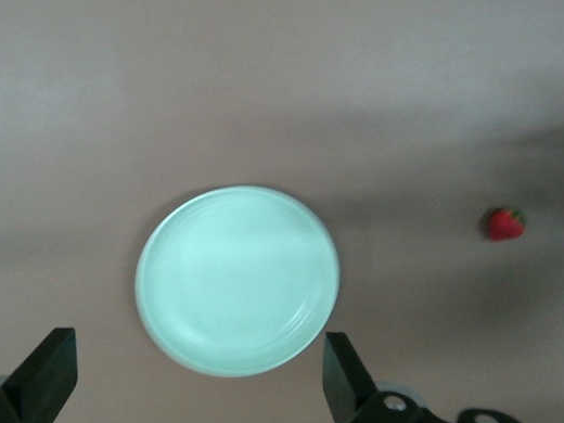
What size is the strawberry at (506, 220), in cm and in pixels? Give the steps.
True size ≈ 3.3 cm
Edges: (506, 207), (506, 239)
Apparent size = 239 − 207 = 32 px
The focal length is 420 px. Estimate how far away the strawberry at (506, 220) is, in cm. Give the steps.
Distance = focal length × true size / apparent size = 420 × 3.3 / 32 = 43.3 cm
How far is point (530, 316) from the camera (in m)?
0.480
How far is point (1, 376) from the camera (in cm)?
44.0
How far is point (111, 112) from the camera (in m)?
0.398
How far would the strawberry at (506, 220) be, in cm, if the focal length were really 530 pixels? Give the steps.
Distance = focal length × true size / apparent size = 530 × 3.3 / 32 = 54.7 cm
